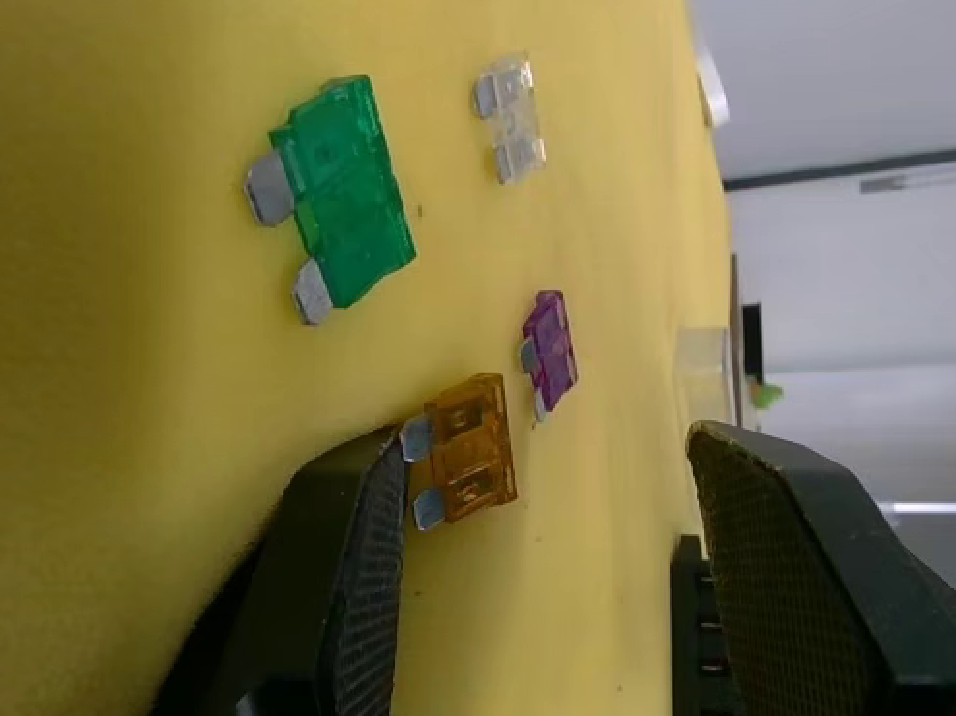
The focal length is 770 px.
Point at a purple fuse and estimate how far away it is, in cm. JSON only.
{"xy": [548, 358], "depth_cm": 13.6}
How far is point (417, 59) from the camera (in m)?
0.101
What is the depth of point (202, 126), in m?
0.063
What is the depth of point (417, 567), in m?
0.092
